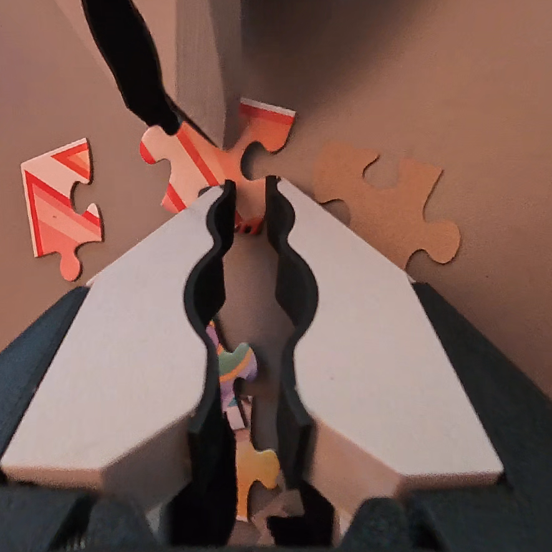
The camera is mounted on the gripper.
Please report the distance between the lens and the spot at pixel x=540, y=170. 12.6cm
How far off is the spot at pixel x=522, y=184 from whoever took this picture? 12.8cm
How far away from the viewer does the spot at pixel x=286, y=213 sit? 11.8cm
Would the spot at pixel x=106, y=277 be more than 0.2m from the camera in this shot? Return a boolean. false
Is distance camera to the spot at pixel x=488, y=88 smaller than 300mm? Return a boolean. true
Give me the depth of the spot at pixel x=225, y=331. 16.1cm
